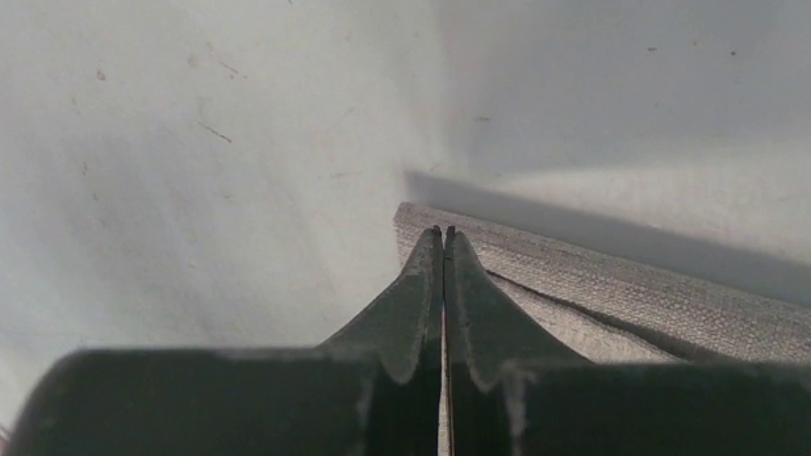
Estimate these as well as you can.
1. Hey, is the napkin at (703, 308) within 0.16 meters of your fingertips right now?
Yes.
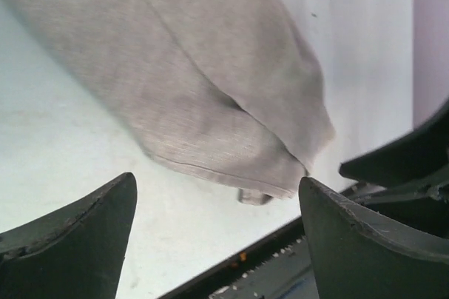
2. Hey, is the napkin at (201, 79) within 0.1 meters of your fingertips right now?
No.
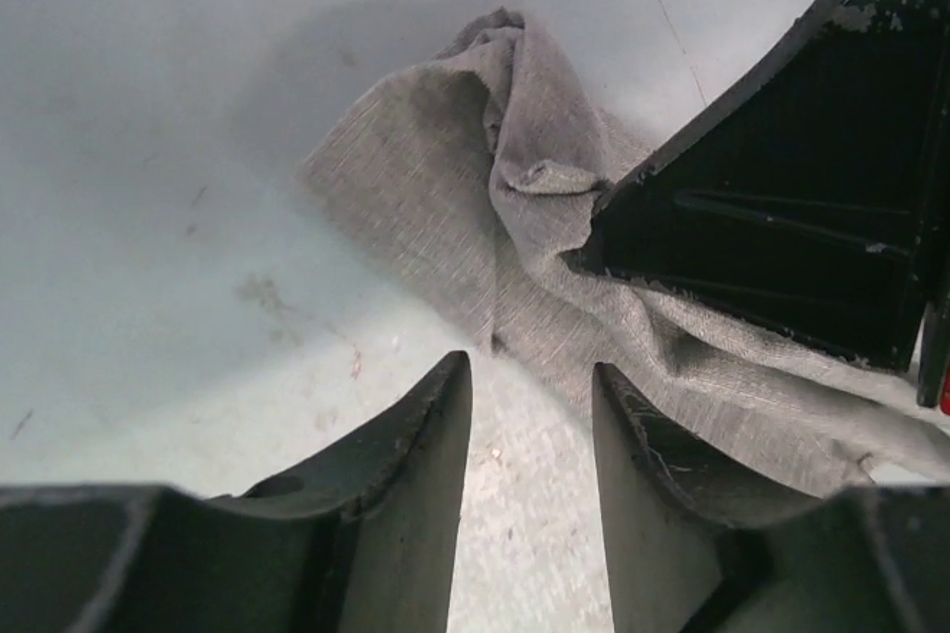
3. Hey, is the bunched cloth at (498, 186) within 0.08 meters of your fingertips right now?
Yes.
